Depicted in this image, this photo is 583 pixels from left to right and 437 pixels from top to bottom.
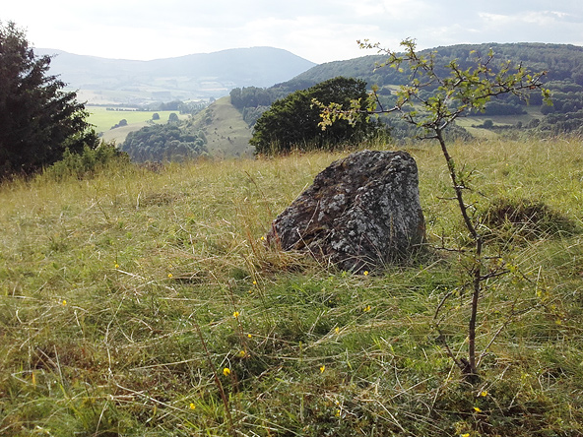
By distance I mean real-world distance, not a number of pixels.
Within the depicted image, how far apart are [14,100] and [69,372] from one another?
16961mm

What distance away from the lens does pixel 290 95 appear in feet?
60.5

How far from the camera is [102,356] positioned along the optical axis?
239 centimetres

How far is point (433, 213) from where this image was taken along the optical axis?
16.0 ft

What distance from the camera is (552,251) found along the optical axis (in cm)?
339

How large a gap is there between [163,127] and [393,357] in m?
80.7

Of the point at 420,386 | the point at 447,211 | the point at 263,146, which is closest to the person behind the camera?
the point at 420,386

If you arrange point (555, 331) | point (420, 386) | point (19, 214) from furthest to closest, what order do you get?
point (19, 214)
point (555, 331)
point (420, 386)

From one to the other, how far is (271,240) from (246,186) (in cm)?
333

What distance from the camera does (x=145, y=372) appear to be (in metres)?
2.28

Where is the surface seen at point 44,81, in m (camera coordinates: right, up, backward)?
(-10.59, 5.90, -16.32)

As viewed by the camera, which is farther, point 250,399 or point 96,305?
point 96,305

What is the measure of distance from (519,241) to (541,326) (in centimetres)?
147

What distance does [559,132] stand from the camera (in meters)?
9.76

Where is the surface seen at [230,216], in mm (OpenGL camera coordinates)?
(-815, 33, -5200)

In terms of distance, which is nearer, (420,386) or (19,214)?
(420,386)

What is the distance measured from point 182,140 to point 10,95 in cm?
5524

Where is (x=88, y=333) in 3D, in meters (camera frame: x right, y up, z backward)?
(-1.44, -0.81, -2.71)

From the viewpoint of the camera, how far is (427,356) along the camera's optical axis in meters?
2.26

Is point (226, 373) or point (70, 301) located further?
point (70, 301)

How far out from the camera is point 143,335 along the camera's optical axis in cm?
265

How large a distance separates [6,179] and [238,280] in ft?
33.1

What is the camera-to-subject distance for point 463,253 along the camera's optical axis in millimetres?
1979
